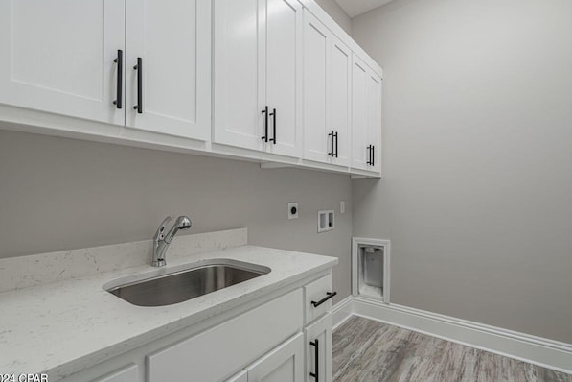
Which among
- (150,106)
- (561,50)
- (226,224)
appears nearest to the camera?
(150,106)

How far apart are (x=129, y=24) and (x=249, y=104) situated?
20.9 inches

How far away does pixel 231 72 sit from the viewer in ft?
4.02

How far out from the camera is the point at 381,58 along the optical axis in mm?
2786

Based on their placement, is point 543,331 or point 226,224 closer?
point 226,224

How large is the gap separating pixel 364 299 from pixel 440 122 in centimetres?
174

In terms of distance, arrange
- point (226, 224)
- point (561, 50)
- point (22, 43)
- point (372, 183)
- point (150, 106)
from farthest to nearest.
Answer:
point (372, 183), point (561, 50), point (226, 224), point (150, 106), point (22, 43)

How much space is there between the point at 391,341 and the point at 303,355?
150cm

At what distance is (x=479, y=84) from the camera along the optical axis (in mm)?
2328

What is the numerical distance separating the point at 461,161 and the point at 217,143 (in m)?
2.08

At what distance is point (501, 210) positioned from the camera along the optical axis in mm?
2241

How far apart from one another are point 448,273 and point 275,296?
78.1 inches

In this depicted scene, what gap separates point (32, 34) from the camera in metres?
0.73

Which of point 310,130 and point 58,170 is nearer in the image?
point 58,170

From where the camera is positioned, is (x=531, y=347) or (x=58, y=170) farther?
(x=531, y=347)

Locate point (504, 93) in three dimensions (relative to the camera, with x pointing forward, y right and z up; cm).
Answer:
(223, 164, 73)

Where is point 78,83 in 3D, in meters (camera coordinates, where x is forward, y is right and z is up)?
(0.80, -0.56, 0.29)

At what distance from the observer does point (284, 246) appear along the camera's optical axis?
205cm

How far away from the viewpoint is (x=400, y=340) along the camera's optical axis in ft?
7.83

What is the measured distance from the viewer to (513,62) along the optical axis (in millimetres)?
2207

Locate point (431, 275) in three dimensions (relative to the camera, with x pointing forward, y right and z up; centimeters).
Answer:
(253, 124, -73)

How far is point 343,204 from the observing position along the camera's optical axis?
2.80 meters

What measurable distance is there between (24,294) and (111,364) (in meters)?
0.49
